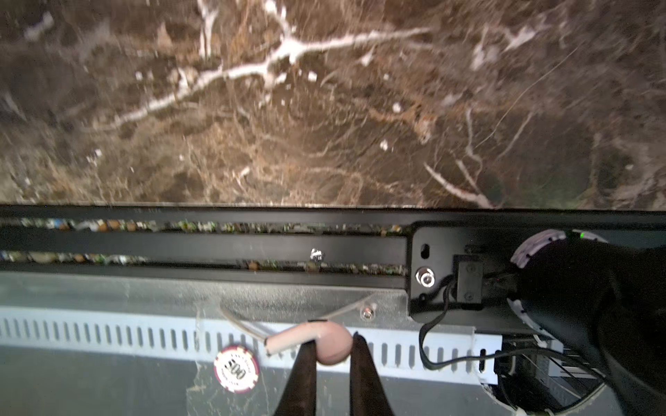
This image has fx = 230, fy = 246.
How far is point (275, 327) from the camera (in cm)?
19.9
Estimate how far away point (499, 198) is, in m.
0.170
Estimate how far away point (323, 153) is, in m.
0.181
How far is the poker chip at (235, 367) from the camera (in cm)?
19.2
